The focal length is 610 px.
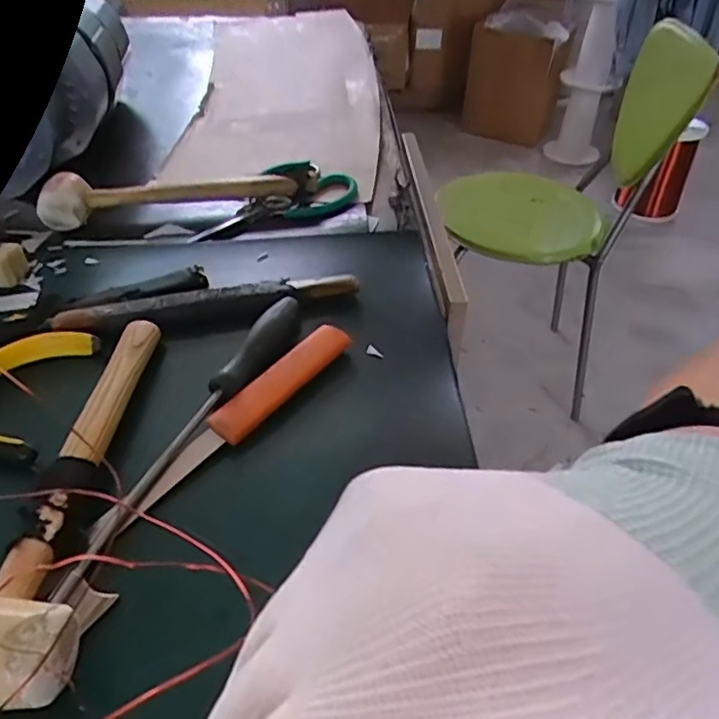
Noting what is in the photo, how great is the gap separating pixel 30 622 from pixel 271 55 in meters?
1.089

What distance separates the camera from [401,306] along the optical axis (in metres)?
0.501

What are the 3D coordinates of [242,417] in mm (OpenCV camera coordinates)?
(-75, 37, 392)

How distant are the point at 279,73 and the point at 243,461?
0.935 m

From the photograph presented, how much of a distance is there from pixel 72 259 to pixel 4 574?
13.25 inches

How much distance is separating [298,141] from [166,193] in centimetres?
20.7

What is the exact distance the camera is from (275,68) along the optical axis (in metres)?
1.122

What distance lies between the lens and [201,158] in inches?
30.02

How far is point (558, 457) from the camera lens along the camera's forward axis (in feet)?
4.804

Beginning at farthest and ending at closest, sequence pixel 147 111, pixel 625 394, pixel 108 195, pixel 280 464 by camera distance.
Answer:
pixel 625 394
pixel 147 111
pixel 108 195
pixel 280 464

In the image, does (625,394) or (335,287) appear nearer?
(335,287)

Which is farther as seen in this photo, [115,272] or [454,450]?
[115,272]

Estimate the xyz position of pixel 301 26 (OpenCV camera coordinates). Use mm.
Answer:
(-103, -597, 1097)

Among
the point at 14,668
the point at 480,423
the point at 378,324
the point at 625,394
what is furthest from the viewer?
the point at 625,394

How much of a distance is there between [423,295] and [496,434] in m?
1.002

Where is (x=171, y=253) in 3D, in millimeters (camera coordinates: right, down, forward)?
(-178, -101, 579)

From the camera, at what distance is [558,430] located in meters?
1.494

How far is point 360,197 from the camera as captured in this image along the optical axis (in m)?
0.659

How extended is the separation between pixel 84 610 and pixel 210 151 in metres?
0.609

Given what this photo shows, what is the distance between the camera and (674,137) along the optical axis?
3.495 ft

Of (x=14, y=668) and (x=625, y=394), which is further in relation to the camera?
(x=625, y=394)

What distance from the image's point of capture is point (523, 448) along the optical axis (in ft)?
4.740

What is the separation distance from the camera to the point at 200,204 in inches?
24.72
